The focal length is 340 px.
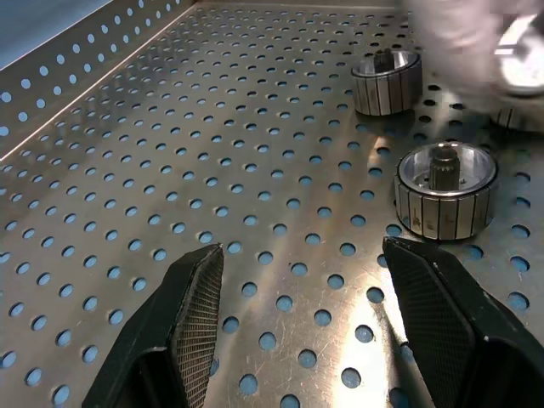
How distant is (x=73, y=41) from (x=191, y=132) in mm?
149

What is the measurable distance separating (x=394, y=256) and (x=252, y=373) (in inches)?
2.56

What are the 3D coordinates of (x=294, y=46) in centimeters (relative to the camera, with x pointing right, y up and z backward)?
(1.9, 13.8, -28.6)

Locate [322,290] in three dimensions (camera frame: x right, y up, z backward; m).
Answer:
(0.020, -0.033, -0.135)

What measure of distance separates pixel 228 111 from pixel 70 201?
0.116m

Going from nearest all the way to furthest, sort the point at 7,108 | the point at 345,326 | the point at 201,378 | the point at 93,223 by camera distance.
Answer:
the point at 201,378 < the point at 345,326 < the point at 93,223 < the point at 7,108

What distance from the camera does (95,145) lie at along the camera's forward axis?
23.6 cm

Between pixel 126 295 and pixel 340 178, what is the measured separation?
4.67 inches

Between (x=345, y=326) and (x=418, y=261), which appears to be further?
(x=345, y=326)

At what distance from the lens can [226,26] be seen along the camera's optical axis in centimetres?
33.6

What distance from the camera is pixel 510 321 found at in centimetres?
6.1

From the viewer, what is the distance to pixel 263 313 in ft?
0.436

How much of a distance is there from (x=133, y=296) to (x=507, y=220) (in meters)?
0.166

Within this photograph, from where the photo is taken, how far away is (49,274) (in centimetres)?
16.5

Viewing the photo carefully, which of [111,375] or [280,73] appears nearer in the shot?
[111,375]

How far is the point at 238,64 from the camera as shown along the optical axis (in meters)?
0.281

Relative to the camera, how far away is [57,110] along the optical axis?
273 mm

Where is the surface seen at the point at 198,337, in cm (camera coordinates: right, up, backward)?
(-1.7, -3.0, -7.6)

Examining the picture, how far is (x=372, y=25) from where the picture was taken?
0.291 metres

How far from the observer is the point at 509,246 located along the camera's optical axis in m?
0.135

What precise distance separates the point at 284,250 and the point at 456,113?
0.134 meters

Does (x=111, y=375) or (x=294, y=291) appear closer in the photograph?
(x=111, y=375)

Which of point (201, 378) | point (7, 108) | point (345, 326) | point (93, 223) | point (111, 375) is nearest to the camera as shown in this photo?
point (111, 375)
